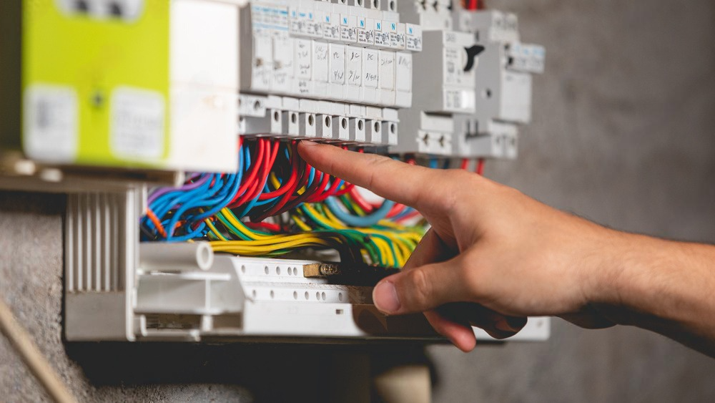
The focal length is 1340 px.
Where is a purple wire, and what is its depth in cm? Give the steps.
Pixel: (177, 189)
Edge pixels: (146, 200), (210, 177)
Size in the image = sqrt((210 - 146)^2 + (200 - 177)^2) = 68 px
True size: about 3.8 cm
Distance = focal length * true size / size in the image = 1340 * 3.8 / 68 = 74.9 cm
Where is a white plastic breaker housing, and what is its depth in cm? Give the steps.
Pixel: (207, 288)
Edge pixels: (68, 263), (543, 338)
Size in the image = sqrt((543 - 68)^2 + (338 - 263)^2) = 481 px
True size: about 25.9 cm
Distance = focal length * true size / size in the image = 1340 * 25.9 / 481 = 72.2 cm
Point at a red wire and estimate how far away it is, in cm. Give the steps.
Pixel: (249, 177)
Edge pixels: (234, 207), (262, 143)
Size in the image = sqrt((262 - 234)^2 + (207 - 143)^2) = 70 px
True size: about 4.1 cm
Distance = focal length * true size / size in the image = 1340 * 4.1 / 70 = 78.5 cm
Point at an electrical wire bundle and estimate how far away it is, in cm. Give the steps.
Pixel: (280, 211)
Edge pixels: (149, 196), (424, 228)
Size in the image = sqrt((424 - 149)^2 + (228 - 196)^2) = 277 px
True size: about 16.8 cm
Distance = focal length * true size / size in the image = 1340 * 16.8 / 277 = 81.3 cm
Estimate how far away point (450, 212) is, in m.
0.73
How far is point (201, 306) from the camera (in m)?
0.70
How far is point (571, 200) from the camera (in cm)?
114.3
